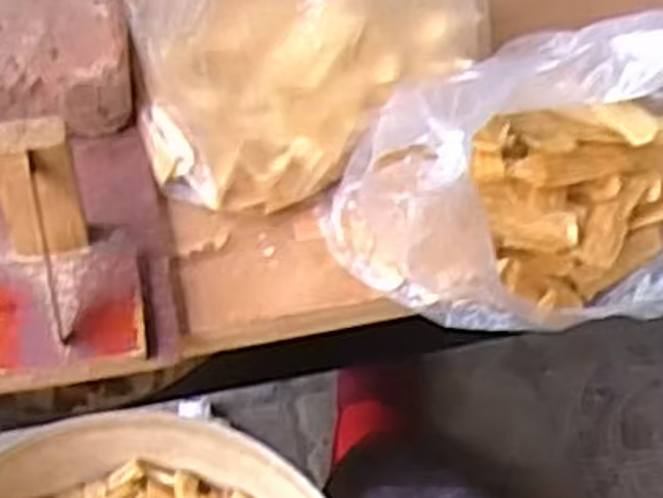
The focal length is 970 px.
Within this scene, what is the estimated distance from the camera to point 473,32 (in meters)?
0.566

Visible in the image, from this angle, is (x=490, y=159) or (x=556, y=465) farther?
(x=556, y=465)

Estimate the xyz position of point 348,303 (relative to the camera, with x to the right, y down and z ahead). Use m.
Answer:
(0.009, 0.030, 0.543)

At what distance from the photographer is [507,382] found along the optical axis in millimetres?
1045

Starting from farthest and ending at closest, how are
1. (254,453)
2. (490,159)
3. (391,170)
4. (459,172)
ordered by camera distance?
1. (254,453)
2. (490,159)
3. (391,170)
4. (459,172)

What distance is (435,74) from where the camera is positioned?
0.558 meters

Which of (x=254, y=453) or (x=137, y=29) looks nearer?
(x=137, y=29)

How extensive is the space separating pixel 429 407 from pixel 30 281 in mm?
605

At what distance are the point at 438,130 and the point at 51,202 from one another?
0.201 metres

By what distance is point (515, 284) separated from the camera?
1.690 ft

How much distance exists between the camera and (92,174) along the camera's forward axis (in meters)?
0.562

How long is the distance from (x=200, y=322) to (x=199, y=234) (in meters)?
0.060

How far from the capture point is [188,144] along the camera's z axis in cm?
54.8

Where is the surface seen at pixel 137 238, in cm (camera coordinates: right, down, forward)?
(-10.9, -0.6, 53.7)

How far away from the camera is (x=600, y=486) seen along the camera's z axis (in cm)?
99.7

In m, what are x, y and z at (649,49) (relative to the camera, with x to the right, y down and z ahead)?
(0.152, -0.096, 0.487)

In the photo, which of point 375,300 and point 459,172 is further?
point 375,300

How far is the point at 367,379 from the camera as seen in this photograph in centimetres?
101.2

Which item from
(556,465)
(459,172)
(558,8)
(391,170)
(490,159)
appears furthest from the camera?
(556,465)

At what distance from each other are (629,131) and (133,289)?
28.5cm

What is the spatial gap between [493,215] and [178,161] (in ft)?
0.576

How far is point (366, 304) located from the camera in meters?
0.544

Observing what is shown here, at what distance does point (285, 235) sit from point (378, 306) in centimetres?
6.8
